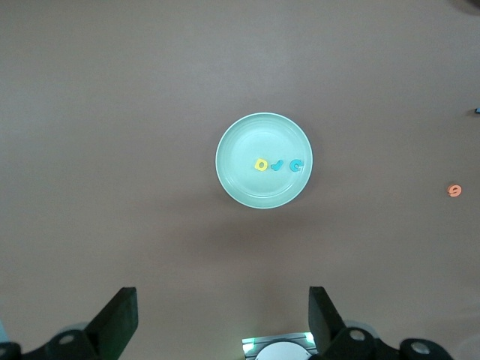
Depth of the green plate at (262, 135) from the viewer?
Roughly 23.6 inches.
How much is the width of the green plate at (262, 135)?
Just about 7.8 inches.
